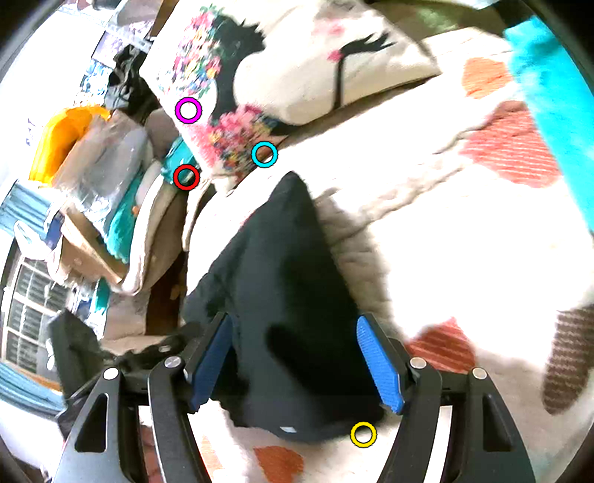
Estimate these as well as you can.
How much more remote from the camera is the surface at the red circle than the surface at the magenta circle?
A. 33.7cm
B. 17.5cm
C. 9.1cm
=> B
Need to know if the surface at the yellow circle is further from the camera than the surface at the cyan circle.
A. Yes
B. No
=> B
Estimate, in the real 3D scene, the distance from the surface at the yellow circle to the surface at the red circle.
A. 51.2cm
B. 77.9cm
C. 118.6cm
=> A
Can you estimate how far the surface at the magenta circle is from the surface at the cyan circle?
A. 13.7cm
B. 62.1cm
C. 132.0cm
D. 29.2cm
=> A
